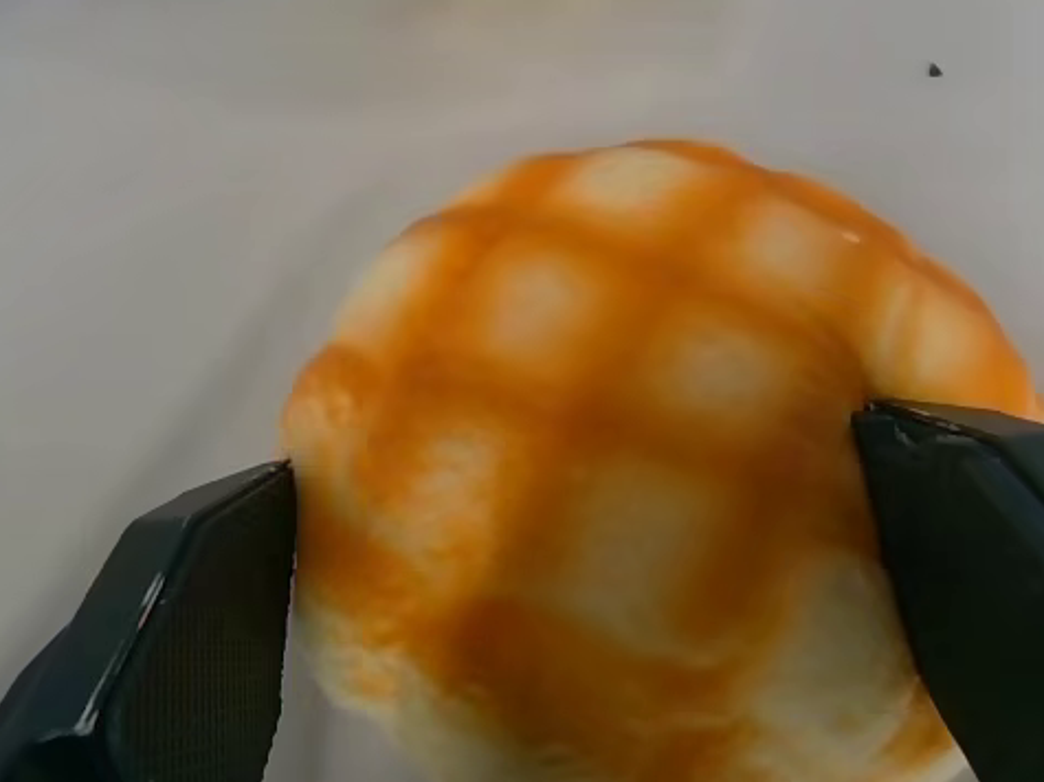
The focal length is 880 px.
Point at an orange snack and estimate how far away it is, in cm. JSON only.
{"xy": [629, 484], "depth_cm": 8.1}
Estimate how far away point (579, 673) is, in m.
0.077
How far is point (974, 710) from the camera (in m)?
0.075
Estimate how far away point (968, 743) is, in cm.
7.6
